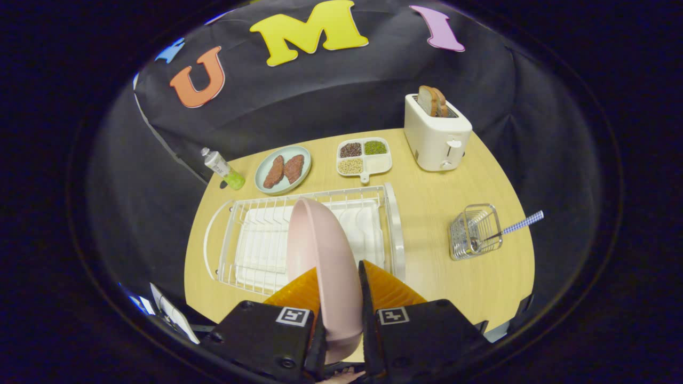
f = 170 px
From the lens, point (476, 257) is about 290 millimeters away.
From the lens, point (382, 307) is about 73 millimeters away.
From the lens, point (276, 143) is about 682 millimeters away.
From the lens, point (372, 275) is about 114 millimeters away.
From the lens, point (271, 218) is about 427 millimeters away.
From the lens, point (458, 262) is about 295 millimeters away.
